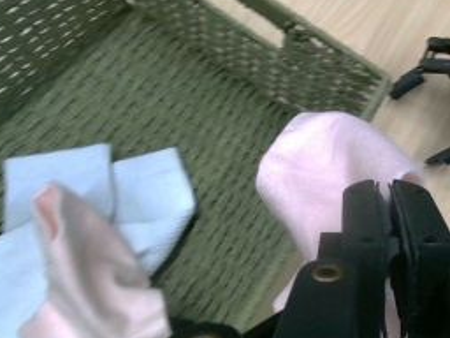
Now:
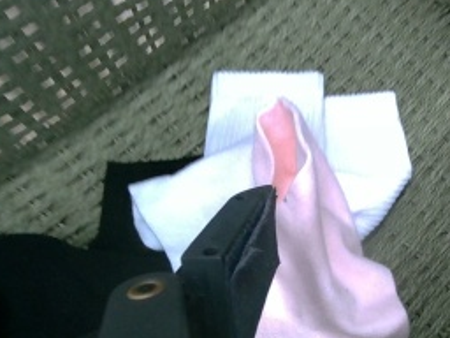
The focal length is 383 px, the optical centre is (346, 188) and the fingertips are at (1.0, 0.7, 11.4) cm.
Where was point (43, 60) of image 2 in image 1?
out of view
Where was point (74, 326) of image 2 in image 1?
out of view
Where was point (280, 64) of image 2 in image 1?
[72, 140]
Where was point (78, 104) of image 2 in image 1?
out of view
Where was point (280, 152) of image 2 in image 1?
[51, 225]
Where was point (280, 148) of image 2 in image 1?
[51, 222]
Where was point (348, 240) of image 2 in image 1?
[126, 276]
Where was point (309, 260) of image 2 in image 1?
[74, 302]
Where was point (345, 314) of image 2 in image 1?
[113, 332]
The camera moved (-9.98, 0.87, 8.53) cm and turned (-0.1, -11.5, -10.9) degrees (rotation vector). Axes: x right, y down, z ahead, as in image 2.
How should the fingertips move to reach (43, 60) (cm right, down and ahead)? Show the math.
Same point in image 1: out of view, so can't triangulate
Depth: about 18.8 cm
Right of the camera: about -15.1 cm
Down from the camera: about -6.4 cm
Offset = (right, down, depth) - fingertips = (-15.1, -6.4, 18.8) - (1.0, 0.7, 11.4) = (-16.1, -7.1, 7.4) cm
Would the fingertips close on that exact spot? no
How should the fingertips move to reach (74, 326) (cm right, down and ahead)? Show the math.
Same point in image 1: out of view, so can't triangulate
Depth: about 18.3 cm
Right of the camera: about -13.2 cm
Down from the camera: about 6.7 cm
Offset = (right, down, depth) - fingertips = (-13.2, 6.7, 18.3) - (1.0, 0.7, 11.4) = (-14.2, 6.0, 6.9) cm
Would the fingertips close on that exact spot? no
